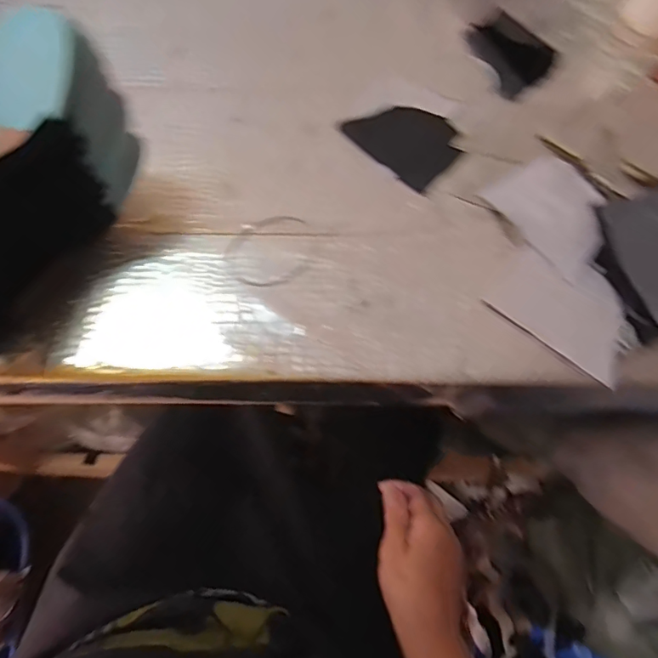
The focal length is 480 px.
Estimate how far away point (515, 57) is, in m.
0.530
